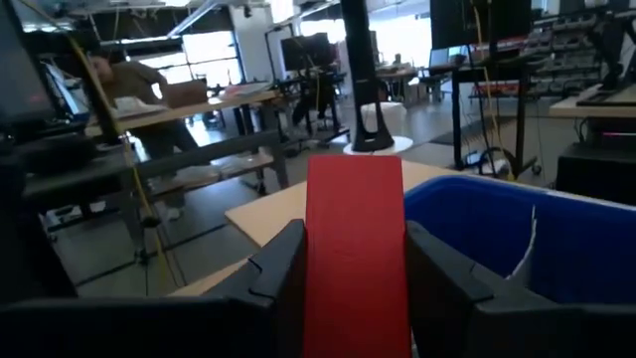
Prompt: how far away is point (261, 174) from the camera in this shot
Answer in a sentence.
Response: Measured from the camera, point (261, 174) is 10 ft away.

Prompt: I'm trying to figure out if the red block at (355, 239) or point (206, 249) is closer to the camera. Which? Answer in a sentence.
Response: Between the red block at (355, 239) and point (206, 249), the one that comes first in depth is the red block at (355, 239).

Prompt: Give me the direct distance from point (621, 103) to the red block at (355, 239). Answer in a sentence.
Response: Taking depth into account, point (621, 103) and the red block at (355, 239) are 7 ft apart.

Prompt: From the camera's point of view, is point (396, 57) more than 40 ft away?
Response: nope

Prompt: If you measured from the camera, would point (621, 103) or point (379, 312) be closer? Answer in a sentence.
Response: Between point (621, 103) and point (379, 312), the one closer to the camera is point (379, 312).

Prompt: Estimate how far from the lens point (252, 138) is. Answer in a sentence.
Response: Point (252, 138) is at a depth of 8 ft.

